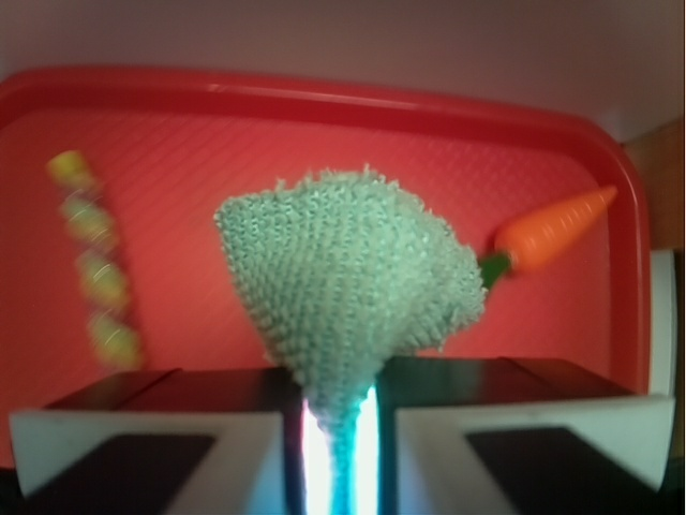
Query: How much further from the camera does the spot at pixel (23,253) appear to be than the spot at pixel (592,25)?
A: 2.3 cm
B: 3.5 cm
Result: B: 3.5 cm
Query: So how far away from us is the spot at pixel (672,241) in this picture?
A: 12.3 cm
B: 5.4 cm
C: 18.6 cm
D: 8.2 cm
Result: C: 18.6 cm
Query: the depth at the spot at pixel (229,299)?
A: 18.7 cm
B: 38.0 cm
C: 9.2 cm
Result: A: 18.7 cm
Query: Estimate the camera's range to the spot at pixel (669,381).
A: 86.4 cm
B: 42.7 cm
C: 21.1 cm
Result: C: 21.1 cm
